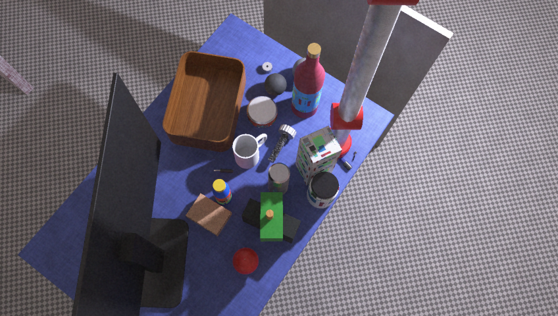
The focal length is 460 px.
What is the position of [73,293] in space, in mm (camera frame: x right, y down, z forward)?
(-508, 336, 1137)

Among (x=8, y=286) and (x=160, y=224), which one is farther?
(x=8, y=286)

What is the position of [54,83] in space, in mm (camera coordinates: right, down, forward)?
(-999, -329, 2043)

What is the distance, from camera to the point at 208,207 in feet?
3.89

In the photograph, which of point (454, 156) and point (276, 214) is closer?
point (276, 214)

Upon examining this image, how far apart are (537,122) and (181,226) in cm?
166.7

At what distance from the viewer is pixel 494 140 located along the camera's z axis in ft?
6.57

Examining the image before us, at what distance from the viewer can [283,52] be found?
136.8cm

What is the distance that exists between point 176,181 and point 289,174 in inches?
12.80

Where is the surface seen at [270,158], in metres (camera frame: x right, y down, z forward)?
(-0.022, 0.001, 1.229)

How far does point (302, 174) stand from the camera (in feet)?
4.03

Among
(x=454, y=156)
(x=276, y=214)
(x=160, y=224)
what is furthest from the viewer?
(x=454, y=156)

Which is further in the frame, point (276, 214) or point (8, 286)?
point (8, 286)

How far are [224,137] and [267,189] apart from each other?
0.19 m

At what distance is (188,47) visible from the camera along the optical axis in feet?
6.95

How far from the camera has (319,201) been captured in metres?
1.15

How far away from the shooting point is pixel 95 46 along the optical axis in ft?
6.92

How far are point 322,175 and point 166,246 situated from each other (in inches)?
17.06

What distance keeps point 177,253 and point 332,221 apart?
0.85 metres

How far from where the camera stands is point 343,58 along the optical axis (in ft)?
5.21

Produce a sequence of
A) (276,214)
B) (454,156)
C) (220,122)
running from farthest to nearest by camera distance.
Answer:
(454,156) → (220,122) → (276,214)

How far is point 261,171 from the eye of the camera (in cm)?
124.8

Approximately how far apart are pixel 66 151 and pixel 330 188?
1.32m
